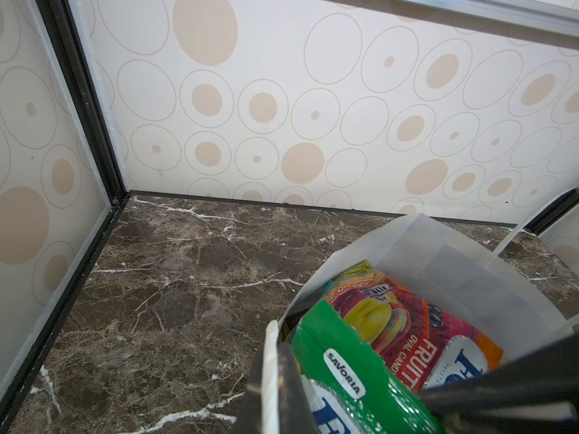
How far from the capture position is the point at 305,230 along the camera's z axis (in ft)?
1.920

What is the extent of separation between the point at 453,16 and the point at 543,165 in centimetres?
48.8

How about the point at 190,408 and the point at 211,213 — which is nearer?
the point at 190,408

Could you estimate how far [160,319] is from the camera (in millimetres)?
379

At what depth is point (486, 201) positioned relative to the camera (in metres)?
0.749

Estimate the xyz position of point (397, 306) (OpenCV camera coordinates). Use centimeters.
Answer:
(9.4, 7.3, 22.3)

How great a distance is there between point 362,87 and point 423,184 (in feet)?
1.053

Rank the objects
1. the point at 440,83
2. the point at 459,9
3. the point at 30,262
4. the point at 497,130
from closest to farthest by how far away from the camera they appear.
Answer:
1. the point at 30,262
2. the point at 459,9
3. the point at 440,83
4. the point at 497,130

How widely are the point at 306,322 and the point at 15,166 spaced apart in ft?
1.458

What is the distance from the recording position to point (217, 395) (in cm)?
33.1

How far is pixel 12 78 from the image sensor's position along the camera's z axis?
11.92 inches

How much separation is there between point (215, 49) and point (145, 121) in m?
0.198

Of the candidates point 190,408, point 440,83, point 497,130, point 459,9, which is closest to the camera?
point 190,408

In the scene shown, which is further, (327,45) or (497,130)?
(497,130)

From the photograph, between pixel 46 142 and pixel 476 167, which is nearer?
pixel 46 142

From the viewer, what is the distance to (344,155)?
602 mm

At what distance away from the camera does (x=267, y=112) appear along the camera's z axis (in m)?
0.509

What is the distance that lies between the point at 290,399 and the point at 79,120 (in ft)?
1.893

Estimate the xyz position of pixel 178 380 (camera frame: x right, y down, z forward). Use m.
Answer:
(-0.154, 0.212, 0.331)

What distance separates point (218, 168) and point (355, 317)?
1.522 feet

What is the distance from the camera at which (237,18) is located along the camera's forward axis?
1.311ft

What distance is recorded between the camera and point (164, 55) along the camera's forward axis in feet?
1.371

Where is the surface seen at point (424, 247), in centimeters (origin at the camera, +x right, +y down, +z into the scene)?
(13.3, 2.8, 25.4)
